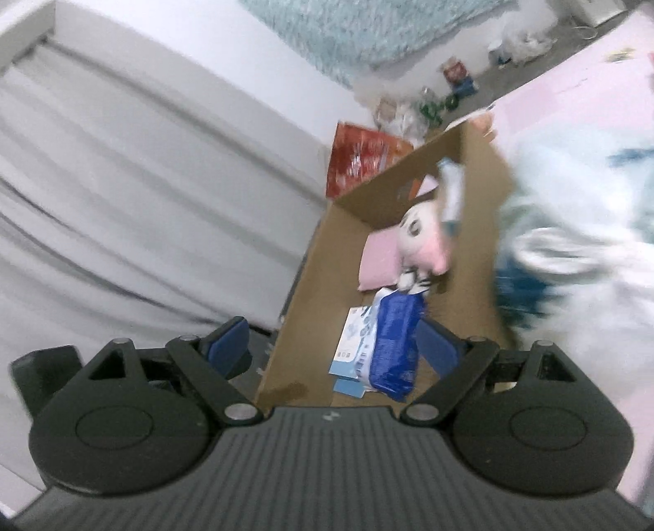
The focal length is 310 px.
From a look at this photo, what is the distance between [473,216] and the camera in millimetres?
233

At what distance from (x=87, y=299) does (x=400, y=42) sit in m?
2.04

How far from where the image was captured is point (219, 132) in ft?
4.82

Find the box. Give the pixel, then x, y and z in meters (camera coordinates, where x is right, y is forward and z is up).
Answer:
[311, 287], at (-0.023, 0.462, -0.032)

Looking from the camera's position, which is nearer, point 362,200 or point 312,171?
point 362,200

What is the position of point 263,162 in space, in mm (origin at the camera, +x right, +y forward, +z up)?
(-354, 1617, 567)

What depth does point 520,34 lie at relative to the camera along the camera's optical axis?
0.98 m

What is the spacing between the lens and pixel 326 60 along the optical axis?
1.56 metres

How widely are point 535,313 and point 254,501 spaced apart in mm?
229

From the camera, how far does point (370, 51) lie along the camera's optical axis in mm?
1428

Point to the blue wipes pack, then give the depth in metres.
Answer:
[395,344], 0.338 metres

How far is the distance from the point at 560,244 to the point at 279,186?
5.257ft

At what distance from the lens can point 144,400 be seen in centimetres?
5.6

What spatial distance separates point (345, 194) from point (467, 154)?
0.829 ft

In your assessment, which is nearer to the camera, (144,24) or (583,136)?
(583,136)

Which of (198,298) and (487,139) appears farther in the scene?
(198,298)

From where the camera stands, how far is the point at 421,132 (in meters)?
1.55

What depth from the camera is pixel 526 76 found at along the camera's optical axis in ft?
3.22

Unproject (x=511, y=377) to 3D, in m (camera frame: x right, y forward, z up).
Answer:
(0.055, 0.077, -0.034)
